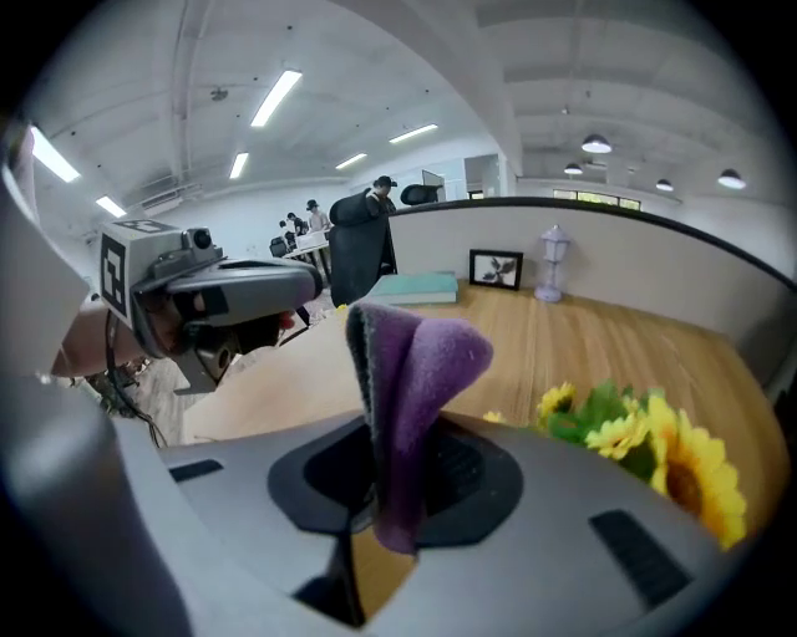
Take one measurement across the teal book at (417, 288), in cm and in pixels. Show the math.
Real size ≈ 24.3 cm
Edge pixels: (371, 290), (457, 287)
Size in the image = sqrt((457 - 371)^2 + (290 - 287)^2) = 86 px
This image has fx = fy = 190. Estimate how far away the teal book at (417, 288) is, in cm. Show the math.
Distance = focal length * real size / size in the image = 190 * 24.3 / 86 = 53.7 cm
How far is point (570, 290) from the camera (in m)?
0.413
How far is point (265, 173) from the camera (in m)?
3.542
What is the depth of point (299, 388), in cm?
29.0
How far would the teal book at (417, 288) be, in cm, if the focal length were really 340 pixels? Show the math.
Distance = focal length * real size / size in the image = 340 * 24.3 / 86 = 96.1 cm
